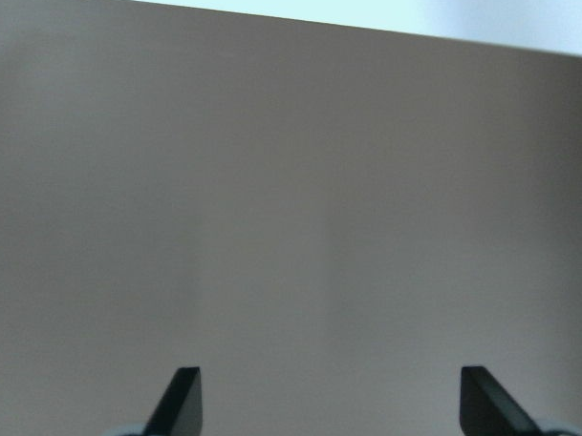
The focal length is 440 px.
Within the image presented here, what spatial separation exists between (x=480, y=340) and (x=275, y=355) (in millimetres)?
144

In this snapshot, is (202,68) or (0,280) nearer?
(0,280)

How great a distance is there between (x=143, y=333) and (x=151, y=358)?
0.054ft

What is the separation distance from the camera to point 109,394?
0.875ft

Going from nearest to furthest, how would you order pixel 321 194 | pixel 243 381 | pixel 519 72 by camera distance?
pixel 243 381, pixel 321 194, pixel 519 72

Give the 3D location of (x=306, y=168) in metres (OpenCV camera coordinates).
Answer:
(0.012, -0.037, 0.332)

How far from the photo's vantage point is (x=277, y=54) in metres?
0.369

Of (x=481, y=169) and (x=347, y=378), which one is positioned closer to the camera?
(x=347, y=378)

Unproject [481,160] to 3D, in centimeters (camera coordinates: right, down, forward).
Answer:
(15.4, -4.6, 35.5)

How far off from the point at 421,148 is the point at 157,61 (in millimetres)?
222

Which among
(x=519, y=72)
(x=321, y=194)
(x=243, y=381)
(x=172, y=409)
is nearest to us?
(x=172, y=409)

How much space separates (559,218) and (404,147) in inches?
5.28

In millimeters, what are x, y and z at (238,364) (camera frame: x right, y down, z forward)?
(-33, 94, 283)

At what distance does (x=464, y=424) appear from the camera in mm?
124

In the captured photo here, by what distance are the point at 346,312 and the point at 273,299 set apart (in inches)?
2.02

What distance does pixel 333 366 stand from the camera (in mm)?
293

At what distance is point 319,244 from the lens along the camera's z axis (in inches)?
12.42

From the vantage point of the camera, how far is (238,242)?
12.11 inches

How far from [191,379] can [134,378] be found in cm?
17.2

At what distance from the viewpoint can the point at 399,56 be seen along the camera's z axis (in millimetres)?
386

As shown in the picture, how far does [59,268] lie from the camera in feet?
0.949

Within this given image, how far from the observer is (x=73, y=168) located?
1.026 ft

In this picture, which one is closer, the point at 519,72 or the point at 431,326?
the point at 431,326
